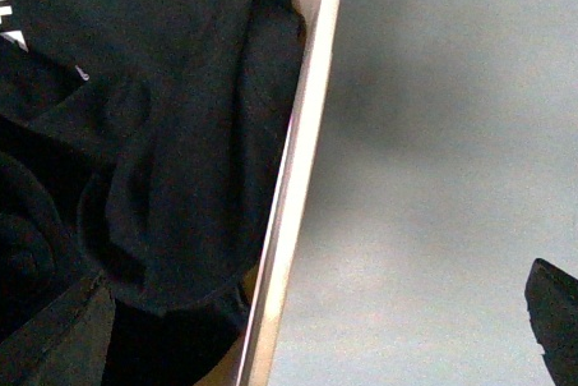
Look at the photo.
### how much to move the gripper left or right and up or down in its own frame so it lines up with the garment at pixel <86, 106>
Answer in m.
left: 0.103 meters and down: 0.038 meters

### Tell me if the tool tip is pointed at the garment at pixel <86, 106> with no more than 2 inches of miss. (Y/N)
N

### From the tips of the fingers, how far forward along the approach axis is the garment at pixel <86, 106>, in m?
0.170 meters

